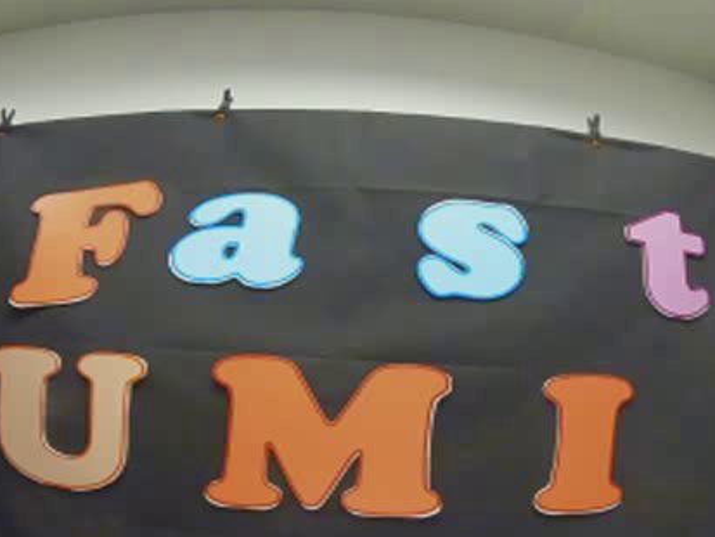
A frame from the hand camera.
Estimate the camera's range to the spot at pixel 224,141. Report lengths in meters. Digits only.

0.934

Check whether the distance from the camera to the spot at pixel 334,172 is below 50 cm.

no

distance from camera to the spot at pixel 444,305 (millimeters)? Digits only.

800

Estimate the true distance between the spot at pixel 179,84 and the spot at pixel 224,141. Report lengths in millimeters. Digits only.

661

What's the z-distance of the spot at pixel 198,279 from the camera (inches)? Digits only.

33.5

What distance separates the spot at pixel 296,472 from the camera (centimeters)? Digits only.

76.4

